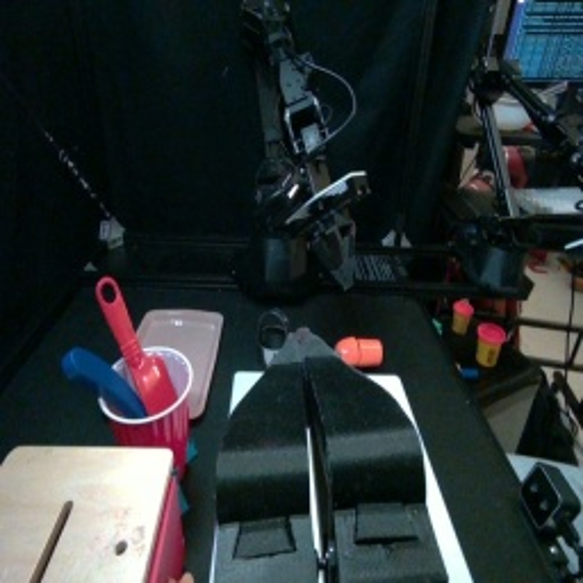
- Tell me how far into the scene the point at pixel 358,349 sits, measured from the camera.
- Roughly 59.5 centimeters from the viewpoint.
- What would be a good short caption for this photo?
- Robot workspace on a black table
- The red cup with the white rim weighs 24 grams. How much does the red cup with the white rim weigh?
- The red cup weighs 24 grams.
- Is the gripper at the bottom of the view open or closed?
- Closed, or very nearly so
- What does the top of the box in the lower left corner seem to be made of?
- Wood
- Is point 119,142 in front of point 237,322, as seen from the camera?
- No.
